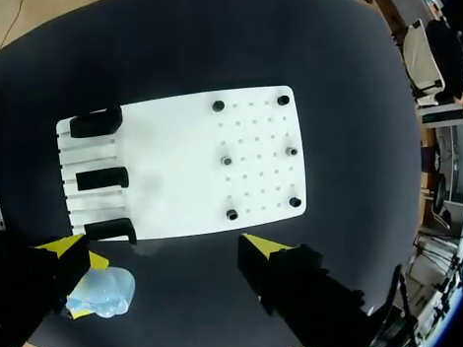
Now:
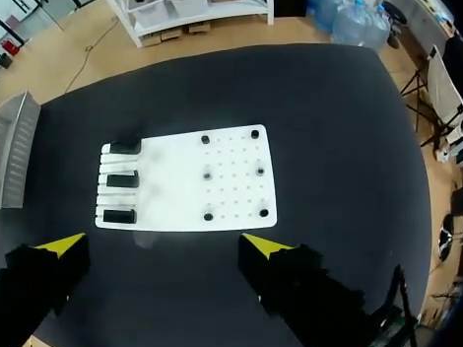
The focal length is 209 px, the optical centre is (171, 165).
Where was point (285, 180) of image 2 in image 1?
[313, 159]
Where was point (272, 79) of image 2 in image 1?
[291, 27]
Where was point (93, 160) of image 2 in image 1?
[48, 146]
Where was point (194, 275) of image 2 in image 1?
[216, 277]
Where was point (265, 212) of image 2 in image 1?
[296, 201]
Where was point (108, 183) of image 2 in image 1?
[79, 184]
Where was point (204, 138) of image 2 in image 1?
[217, 104]
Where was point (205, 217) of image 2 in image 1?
[227, 214]
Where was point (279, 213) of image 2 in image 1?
[309, 201]
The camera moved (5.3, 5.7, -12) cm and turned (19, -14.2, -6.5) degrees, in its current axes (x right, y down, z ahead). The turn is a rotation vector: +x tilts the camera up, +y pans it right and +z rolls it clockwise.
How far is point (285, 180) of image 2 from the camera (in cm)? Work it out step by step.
Same point in image 1: (313, 159)
Lens distortion: too large to triangulate
Estimated depth ≈ 27.7 cm
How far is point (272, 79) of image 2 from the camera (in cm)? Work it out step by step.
Same point in image 1: (291, 27)
Lens distortion: too large to triangulate
Estimated depth ≈ 32.9 cm
